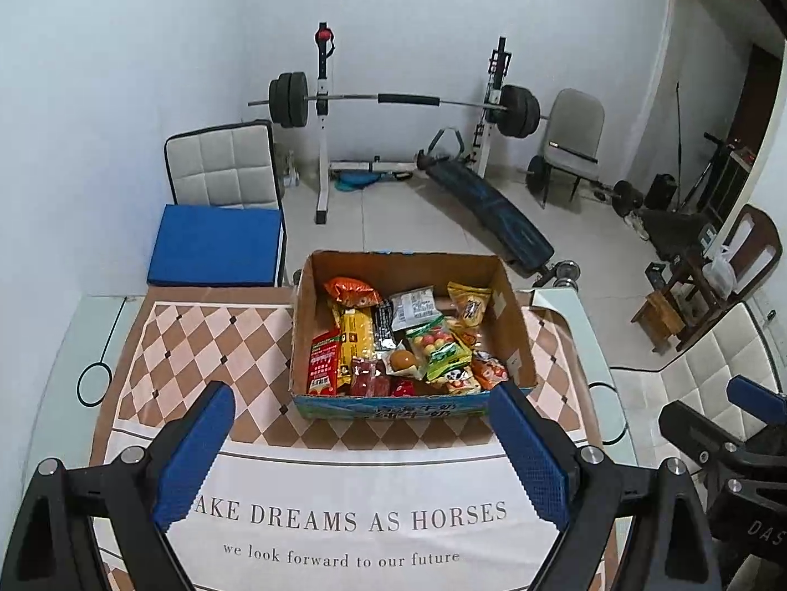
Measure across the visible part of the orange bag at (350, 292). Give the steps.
True span ≈ 9.4 cm
Endpoints: (324, 289), (381, 297)
Apparent span = √((381 − 324)² + (297 − 289)²) = 58 px
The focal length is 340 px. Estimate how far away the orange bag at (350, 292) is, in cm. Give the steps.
Depth = focal length × true span / apparent span = 340 × 9.4 / 58 = 55.1 cm
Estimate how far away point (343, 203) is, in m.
2.073
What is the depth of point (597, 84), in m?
1.644
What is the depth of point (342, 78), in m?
1.759
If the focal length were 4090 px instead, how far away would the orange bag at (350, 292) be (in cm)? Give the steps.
Depth = focal length × true span / apparent span = 4090 × 9.4 / 58 = 662.9 cm
